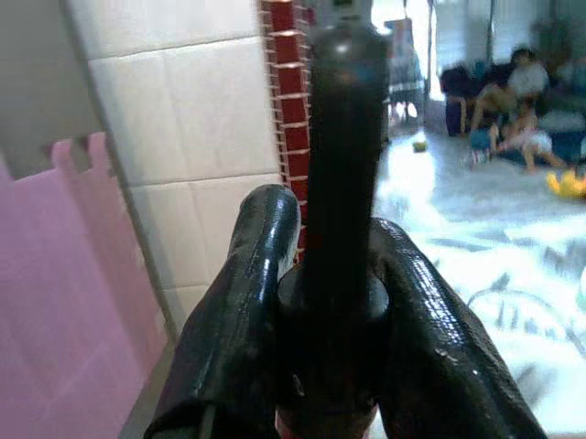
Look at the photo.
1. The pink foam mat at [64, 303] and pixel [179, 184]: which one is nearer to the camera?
The pink foam mat at [64, 303].
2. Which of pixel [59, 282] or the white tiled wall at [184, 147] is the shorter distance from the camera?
Pixel [59, 282].
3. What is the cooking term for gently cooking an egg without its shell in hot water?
Poaching
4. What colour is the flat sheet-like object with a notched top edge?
Pink
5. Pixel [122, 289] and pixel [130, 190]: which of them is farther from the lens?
Pixel [130, 190].
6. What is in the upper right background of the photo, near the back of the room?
People sitting or lying down
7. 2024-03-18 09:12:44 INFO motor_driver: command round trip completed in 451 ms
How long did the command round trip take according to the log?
The command round trip took 451 ms.
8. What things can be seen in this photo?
There are black gripper fingers, a dark upright object, a tiled wall with a red strip, a pink sheet-like object, people in the background and something yellow on the floor.
